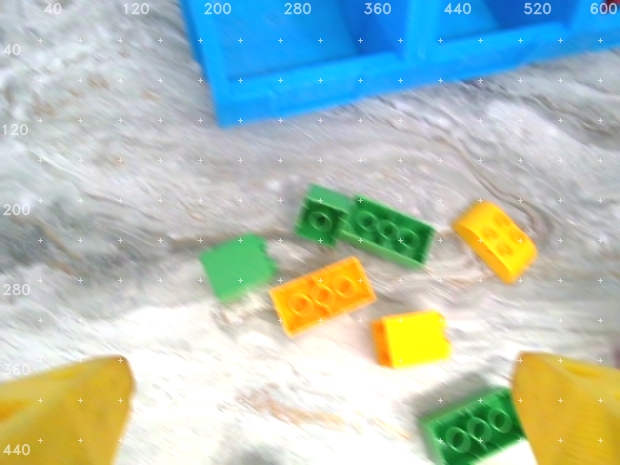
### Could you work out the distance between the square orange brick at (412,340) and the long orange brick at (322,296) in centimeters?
Roughly 6.5 cm.

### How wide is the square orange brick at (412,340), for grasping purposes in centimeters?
That'd be about 3.2 cm.

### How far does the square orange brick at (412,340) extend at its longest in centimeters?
Roughly 5.0 cm.

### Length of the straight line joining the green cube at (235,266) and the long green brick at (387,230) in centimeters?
About 11.3 cm, straight-line.

